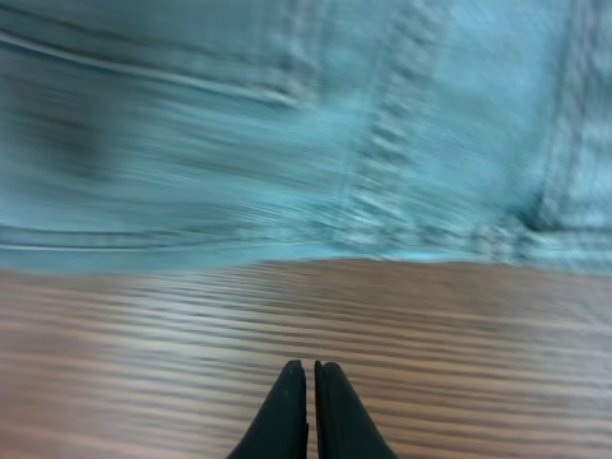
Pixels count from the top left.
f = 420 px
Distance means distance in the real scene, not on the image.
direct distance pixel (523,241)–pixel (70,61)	18.4 centimeters.
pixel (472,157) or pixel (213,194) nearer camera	Pixel (472,157).
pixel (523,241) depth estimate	15.4 centimeters.
